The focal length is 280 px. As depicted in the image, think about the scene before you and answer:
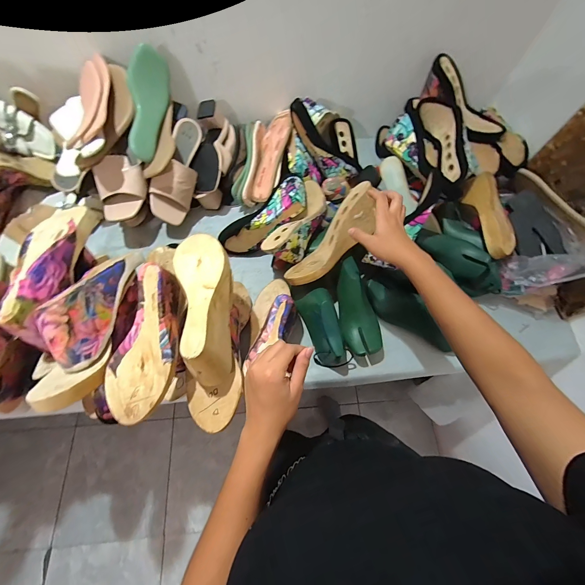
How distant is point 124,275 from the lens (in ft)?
1.428

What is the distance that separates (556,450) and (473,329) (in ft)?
0.451

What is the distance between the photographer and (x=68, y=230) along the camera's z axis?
0.417 m

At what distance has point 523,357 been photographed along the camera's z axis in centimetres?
32.4

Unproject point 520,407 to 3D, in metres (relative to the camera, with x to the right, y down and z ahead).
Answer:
(0.243, 0.122, 0.298)

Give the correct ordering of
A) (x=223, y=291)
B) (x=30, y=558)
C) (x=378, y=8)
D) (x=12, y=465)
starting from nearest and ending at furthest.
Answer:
(x=223, y=291) → (x=378, y=8) → (x=30, y=558) → (x=12, y=465)

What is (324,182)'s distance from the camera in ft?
2.162

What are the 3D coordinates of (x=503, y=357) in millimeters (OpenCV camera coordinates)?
(245, 76, 326)

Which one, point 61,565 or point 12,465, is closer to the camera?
point 61,565

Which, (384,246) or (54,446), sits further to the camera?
(54,446)

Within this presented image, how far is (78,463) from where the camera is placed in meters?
1.145

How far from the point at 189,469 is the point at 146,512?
0.196 metres

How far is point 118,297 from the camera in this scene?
423 mm

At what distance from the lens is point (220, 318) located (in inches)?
16.01

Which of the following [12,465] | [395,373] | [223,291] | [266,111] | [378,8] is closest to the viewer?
[223,291]

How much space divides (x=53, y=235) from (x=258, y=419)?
16.05 inches

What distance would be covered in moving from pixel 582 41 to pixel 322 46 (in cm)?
53.7

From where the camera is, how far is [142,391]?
1.153 feet

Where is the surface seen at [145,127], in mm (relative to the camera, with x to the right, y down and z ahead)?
(-319, -358, 608)

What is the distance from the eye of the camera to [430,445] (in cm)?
118.8

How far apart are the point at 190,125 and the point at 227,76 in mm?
203

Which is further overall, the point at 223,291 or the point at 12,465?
the point at 12,465

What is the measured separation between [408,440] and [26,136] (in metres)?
1.644
